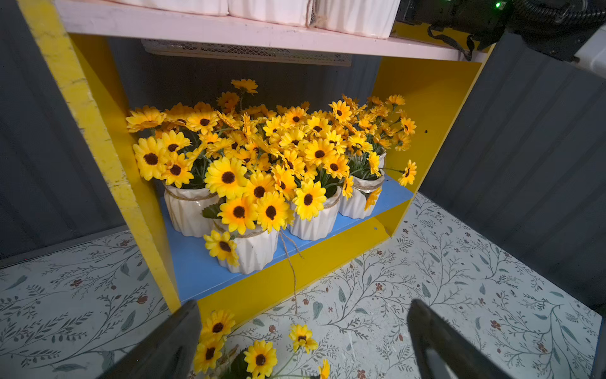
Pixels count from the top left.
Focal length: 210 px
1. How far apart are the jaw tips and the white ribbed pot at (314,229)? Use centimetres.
23.5 cm
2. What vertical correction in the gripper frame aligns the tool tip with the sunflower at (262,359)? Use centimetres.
down 17.6 cm
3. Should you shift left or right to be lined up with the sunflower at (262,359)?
left
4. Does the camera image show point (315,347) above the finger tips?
no
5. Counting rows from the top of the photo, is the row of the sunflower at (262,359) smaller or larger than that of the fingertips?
larger
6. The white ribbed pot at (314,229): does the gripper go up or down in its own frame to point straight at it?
down
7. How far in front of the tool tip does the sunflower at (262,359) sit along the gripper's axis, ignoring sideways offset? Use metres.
0.068 m
